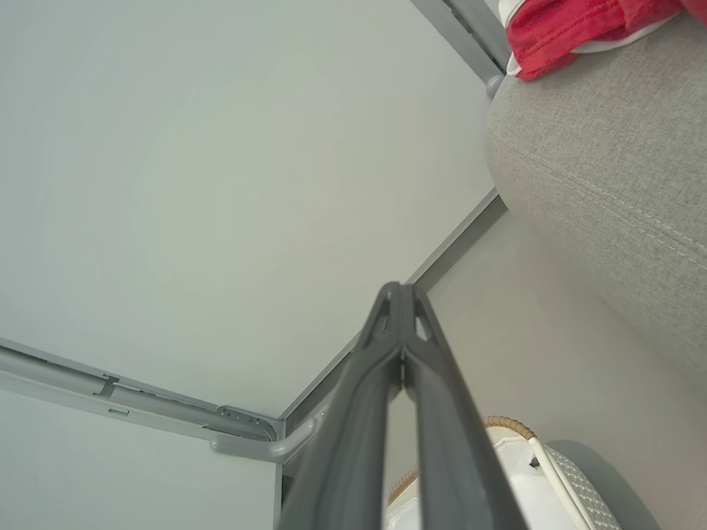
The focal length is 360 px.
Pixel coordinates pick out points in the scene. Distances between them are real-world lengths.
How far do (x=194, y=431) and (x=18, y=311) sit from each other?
449 millimetres

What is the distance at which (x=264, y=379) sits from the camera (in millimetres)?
959

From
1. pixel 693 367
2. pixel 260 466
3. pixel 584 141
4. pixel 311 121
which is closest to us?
pixel 693 367

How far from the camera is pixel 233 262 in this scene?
78.2 cm

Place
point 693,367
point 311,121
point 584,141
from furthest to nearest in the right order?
point 311,121 → point 584,141 → point 693,367

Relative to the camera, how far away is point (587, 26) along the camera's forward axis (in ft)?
0.74

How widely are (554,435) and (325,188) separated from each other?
0.58m

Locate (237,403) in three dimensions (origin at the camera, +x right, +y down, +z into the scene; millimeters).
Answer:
(-321, 386, 1001)

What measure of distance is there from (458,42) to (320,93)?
0.25 m

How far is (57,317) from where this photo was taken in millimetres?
809

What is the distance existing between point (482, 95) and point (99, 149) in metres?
0.67

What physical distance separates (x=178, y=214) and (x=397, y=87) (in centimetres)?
46.6

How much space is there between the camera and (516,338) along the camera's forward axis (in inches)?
24.36

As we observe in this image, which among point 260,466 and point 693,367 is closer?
point 693,367

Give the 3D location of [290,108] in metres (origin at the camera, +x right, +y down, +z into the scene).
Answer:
(-0.105, -0.266, 0.644)

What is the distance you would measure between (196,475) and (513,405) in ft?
2.32

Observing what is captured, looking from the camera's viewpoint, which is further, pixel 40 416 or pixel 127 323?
pixel 127 323

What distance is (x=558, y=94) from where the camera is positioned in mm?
276

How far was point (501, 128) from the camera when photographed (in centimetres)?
35.8

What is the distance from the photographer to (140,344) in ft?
2.85

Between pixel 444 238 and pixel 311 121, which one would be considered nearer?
pixel 311 121

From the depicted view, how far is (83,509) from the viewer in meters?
0.63

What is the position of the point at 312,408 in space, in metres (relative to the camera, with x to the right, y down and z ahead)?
(-0.121, 0.426, 1.050)
